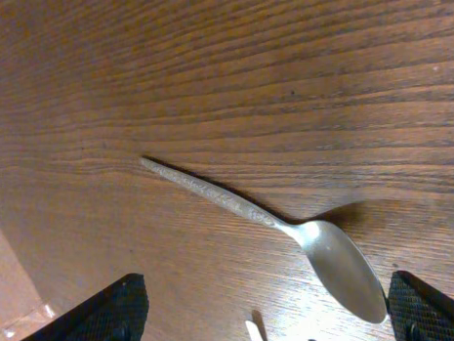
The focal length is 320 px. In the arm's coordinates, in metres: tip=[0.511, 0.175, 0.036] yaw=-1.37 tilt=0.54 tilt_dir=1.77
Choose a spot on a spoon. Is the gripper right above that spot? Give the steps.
Spoon: pixel (340, 264)
Going straight down, the gripper lands at: (317, 227)
Gap right in the image ≈ 0.013 m
Gap up in the image ≈ -0.009 m
Image right, in the arm's axes = (cos(yaw), sin(yaw)) = (cos(-1.37), sin(-1.37)) = (0.199, -0.980)
Image up, in the arm's axes = (-sin(yaw), cos(yaw)) = (0.980, 0.199)
Move = gap right × image right + gap up × image up = 0.013 × (0.199, -0.980) + (-0.009) × (0.980, 0.199) = (-0.006, -0.015) m
Goal = tip + move = (0.511, 0.175) + (-0.006, -0.015) = (0.505, 0.160) m
Distance to move = √((-0.006)² + (-0.015)²) = 0.016 m
Lined up (within 0.02 m)? 0.016 < 0.02, so yes
